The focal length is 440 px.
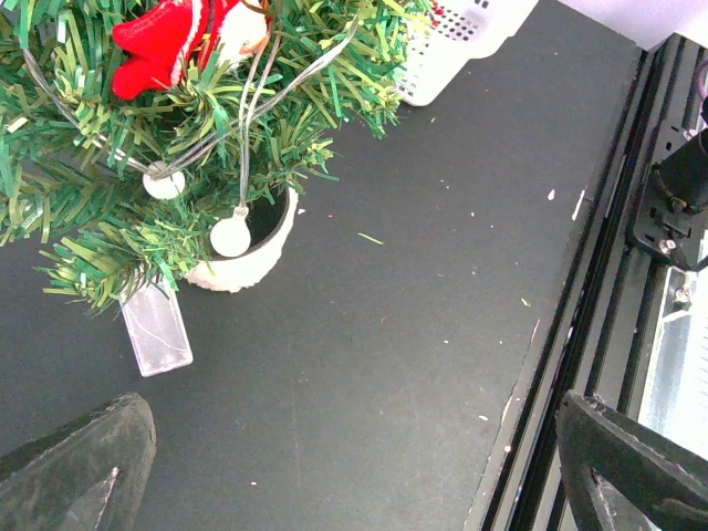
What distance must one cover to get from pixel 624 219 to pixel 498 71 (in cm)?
22.0

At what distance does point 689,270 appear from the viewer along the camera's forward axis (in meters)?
0.423

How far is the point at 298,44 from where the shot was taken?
14.7 cm

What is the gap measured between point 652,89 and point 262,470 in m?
0.634

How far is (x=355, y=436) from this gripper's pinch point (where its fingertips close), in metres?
0.226

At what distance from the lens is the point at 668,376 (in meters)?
0.372

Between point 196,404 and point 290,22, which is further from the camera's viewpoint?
point 196,404

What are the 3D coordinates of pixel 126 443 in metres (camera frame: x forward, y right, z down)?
(0.083, -0.044, 0.034)

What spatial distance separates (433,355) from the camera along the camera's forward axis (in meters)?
0.342

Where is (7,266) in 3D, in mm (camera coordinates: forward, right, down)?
(310, -251, -2)

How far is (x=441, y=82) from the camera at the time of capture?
16.39 inches

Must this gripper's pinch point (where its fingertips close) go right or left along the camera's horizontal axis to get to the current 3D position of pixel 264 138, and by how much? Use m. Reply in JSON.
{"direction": "left", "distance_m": 0.035}

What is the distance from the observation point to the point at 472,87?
1.590 ft

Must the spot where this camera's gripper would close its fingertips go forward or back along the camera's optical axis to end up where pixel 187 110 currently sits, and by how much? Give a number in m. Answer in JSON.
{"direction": "forward", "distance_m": 0.044}

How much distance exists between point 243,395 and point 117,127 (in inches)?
8.27

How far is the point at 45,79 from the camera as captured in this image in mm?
132

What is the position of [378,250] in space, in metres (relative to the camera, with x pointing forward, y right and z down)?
(0.373, 0.020, -0.015)

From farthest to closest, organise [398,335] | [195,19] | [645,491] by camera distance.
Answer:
[398,335], [195,19], [645,491]

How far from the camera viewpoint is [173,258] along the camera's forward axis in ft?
0.526

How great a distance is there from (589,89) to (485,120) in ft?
0.554

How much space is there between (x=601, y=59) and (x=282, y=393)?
576 mm

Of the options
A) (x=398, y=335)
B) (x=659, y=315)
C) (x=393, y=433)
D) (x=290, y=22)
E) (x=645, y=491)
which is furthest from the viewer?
(x=659, y=315)

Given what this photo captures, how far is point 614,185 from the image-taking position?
466mm

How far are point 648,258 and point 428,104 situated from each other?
0.271 metres

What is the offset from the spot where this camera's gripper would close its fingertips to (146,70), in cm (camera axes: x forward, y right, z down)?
(3.4, -6.3, -9.3)

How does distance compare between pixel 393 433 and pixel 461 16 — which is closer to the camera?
pixel 393 433

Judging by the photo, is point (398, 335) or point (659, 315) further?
point (659, 315)
